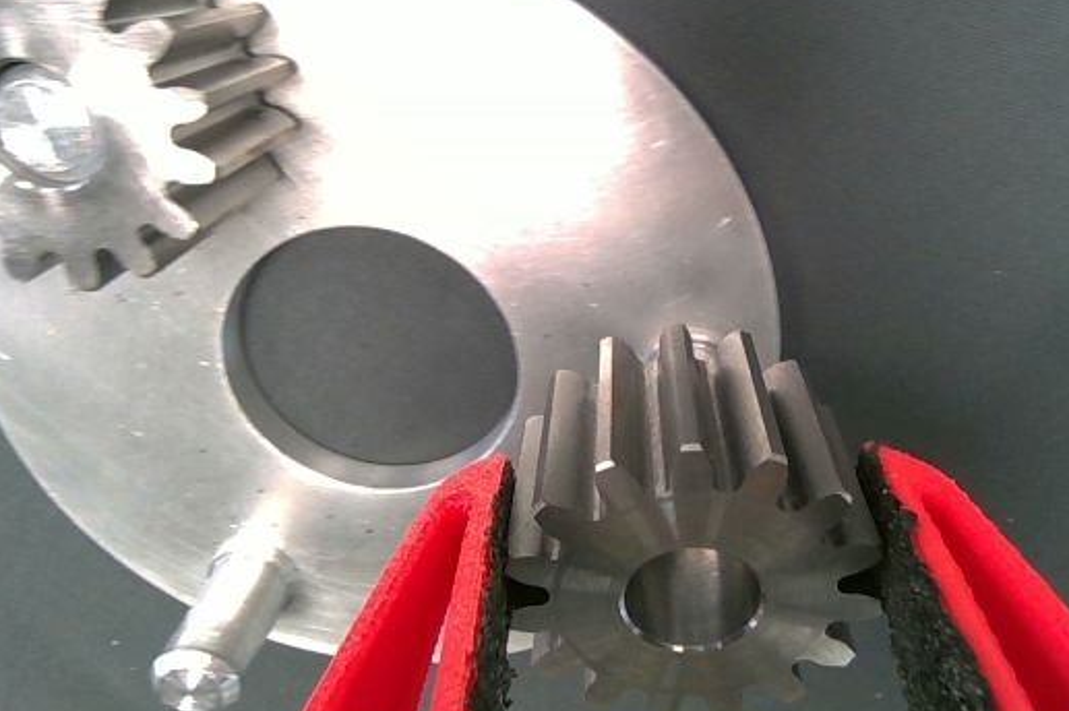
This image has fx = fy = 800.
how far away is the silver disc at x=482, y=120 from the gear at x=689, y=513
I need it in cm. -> 6.4 cm
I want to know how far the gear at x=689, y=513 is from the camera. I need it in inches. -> 3.2 in
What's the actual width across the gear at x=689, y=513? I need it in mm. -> 39 mm
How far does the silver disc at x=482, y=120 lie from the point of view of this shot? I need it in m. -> 0.115 m
